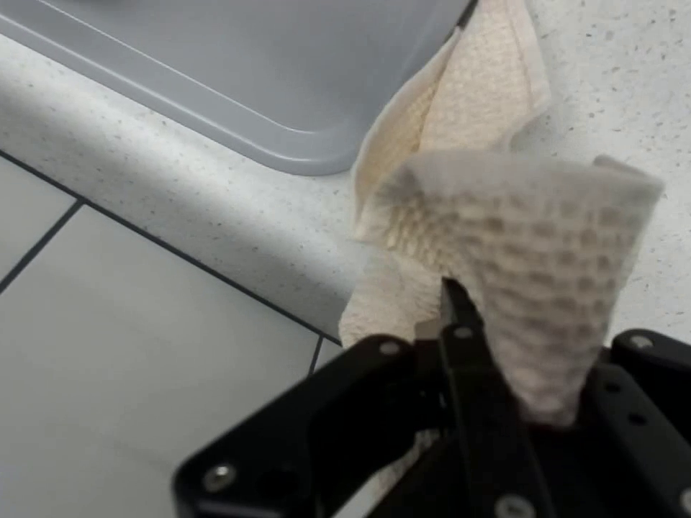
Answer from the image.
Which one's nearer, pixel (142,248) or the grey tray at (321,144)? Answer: The grey tray at (321,144) is closest.
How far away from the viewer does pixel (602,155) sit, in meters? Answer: Somewhere near 0.27 meters.
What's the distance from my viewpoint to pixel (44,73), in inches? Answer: 12 inches or so.
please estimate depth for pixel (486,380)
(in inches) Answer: I'd estimate 4 inches.
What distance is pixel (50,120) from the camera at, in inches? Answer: Somewhere near 13 inches.
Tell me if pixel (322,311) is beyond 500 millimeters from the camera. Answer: No.
